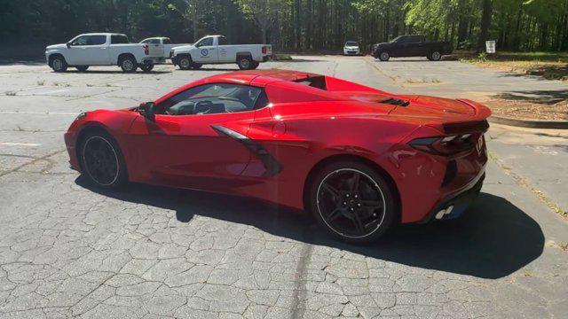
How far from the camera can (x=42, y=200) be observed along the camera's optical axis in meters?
4.93

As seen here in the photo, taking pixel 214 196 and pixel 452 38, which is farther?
pixel 452 38

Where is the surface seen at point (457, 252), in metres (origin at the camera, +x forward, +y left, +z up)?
(3.72, -1.40, -0.75)

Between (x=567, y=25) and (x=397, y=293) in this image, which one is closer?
(x=397, y=293)

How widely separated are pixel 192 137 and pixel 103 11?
48.7 meters

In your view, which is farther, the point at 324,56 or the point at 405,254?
the point at 324,56

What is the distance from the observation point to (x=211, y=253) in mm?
3719

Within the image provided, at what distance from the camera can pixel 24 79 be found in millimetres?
19406

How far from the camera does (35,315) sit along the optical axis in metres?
2.92

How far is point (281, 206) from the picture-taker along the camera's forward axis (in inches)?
169

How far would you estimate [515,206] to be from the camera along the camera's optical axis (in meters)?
4.63

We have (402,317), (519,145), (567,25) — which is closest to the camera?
(402,317)

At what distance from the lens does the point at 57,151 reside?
7062 mm

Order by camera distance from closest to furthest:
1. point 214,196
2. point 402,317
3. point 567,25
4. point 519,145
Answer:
point 402,317
point 214,196
point 519,145
point 567,25

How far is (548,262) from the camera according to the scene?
350 cm

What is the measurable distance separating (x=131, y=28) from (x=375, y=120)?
50948 millimetres

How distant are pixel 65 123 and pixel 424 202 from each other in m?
8.04

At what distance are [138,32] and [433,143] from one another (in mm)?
50878

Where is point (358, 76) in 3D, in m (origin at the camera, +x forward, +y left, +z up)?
(20.14, -3.28, 3.63)

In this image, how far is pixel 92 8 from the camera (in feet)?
151

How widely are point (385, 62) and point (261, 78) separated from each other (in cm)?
2962

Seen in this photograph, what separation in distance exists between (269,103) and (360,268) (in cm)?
166

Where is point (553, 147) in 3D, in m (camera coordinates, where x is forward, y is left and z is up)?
(7.00, -4.10, 0.18)
